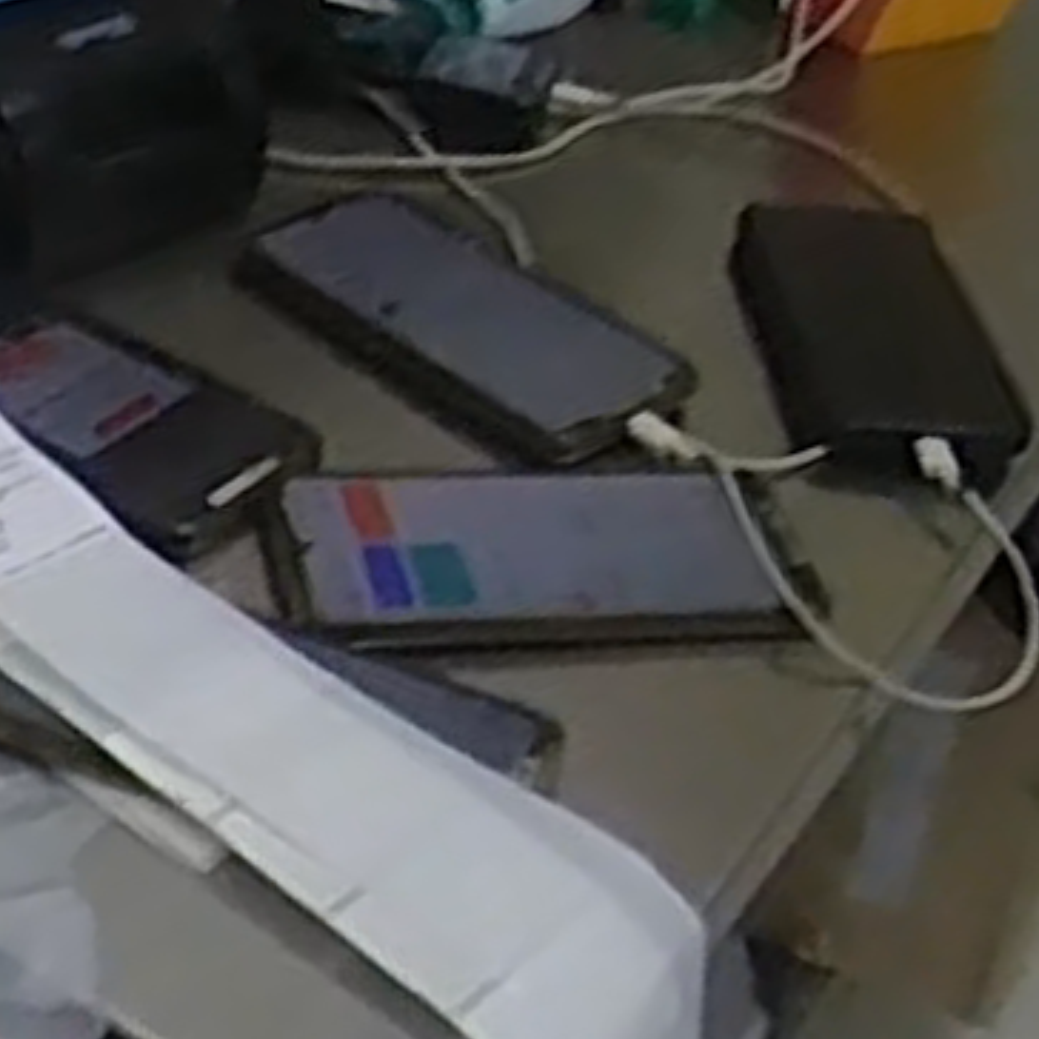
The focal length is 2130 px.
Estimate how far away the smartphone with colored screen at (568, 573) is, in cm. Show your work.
Endpoints: (302, 566), (762, 570)
True span ≈ 14.5 cm
Apparent span = sqrt((762 - 302)^2 + (570 - 566)^2) = 460 px
Depth = focal length * true span / apparent span = 2130 * 14.5 / 460 = 67.1 cm
